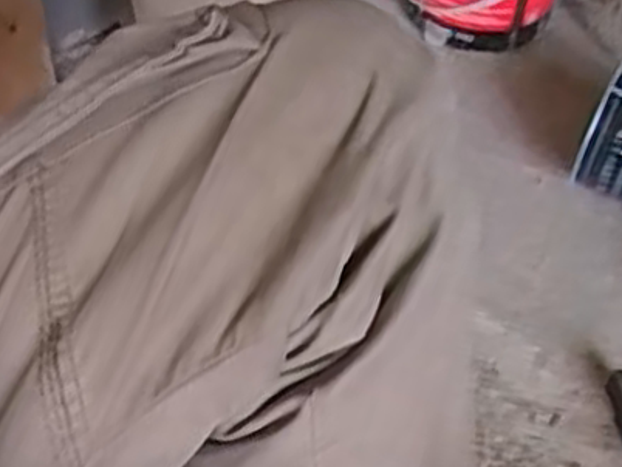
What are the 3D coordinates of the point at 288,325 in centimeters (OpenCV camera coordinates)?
(-0.8, 3.3, 37.1)

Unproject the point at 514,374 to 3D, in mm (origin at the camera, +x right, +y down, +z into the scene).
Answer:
(158, 110, 807)

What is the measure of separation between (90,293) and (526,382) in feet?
1.70

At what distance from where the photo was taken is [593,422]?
77.7cm

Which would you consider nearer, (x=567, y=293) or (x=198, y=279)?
(x=198, y=279)

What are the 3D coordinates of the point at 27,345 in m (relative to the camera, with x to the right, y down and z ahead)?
(-0.097, 0.038, 0.354)

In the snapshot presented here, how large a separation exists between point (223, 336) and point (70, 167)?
0.08m

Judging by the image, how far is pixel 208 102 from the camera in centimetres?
37.5

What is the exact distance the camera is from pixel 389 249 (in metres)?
0.40

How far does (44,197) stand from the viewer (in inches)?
14.58

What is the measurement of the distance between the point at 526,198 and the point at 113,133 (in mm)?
590

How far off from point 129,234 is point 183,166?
0.101 ft

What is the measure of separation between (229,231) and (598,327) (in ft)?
1.72

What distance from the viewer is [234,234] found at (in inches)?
14.55

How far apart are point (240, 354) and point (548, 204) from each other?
0.58 meters

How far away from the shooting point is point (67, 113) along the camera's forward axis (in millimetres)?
376

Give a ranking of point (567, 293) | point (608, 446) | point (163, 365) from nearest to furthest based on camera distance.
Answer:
point (163, 365), point (608, 446), point (567, 293)

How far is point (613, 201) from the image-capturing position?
878mm

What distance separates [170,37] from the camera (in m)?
0.38

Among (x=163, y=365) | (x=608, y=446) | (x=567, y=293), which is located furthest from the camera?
(x=567, y=293)

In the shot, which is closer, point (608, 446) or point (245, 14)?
point (245, 14)

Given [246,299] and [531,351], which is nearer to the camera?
[246,299]

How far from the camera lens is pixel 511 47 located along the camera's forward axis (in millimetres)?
1011
